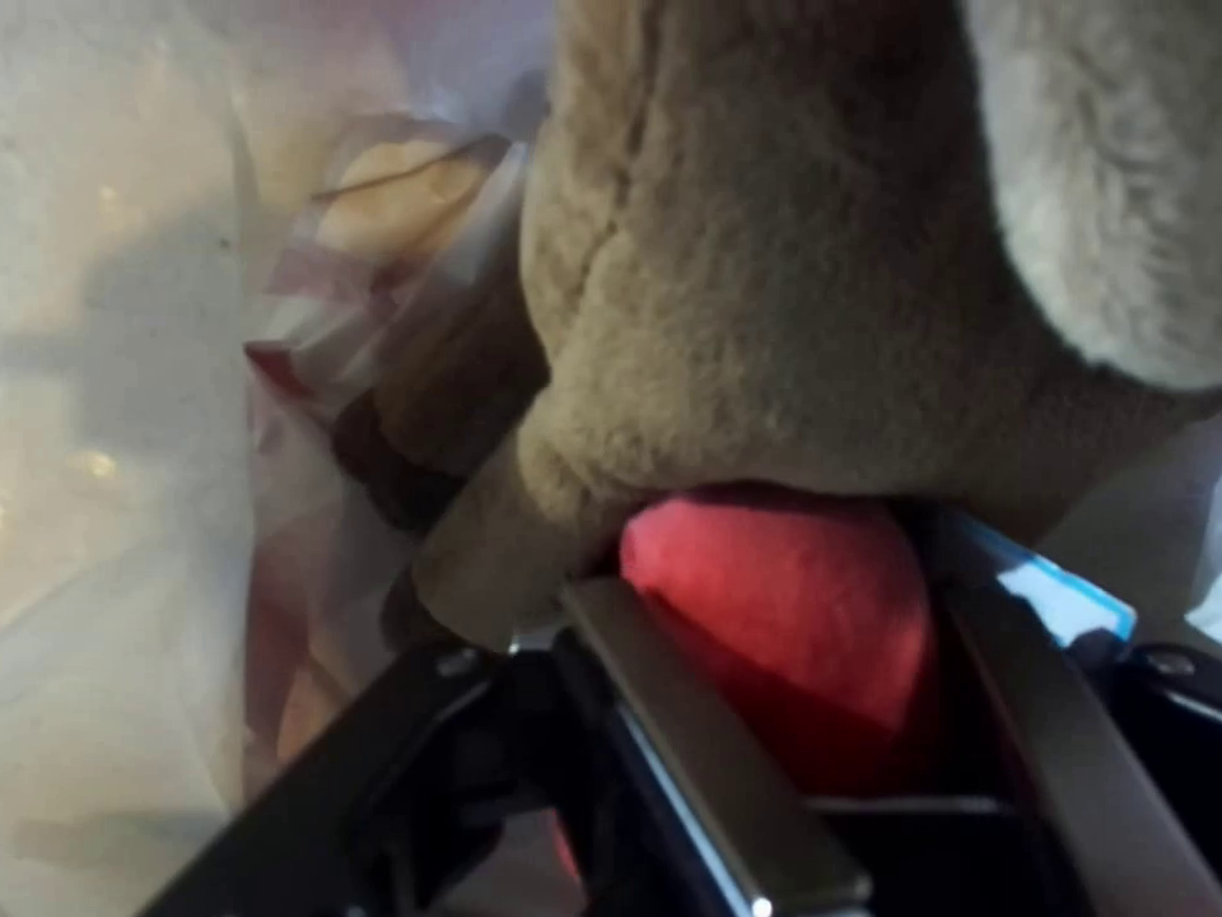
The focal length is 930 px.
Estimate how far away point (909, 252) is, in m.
0.093
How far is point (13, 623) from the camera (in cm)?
13.6
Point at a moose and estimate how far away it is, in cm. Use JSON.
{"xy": [801, 268], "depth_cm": 9.2}
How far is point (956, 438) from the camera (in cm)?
10.5
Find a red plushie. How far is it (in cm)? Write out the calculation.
Location: (801, 624)
Edge pixels: (708, 492), (937, 762)
Apparent size = √((937 - 708)² + (762 - 492)²) = 354 px
True size ≈ 4.2 cm
Depth = focal length · true size / apparent size = 930 · 4.2 / 354 = 11.0 cm
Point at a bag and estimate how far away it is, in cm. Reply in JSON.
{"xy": [13, 381], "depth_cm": 13.2}
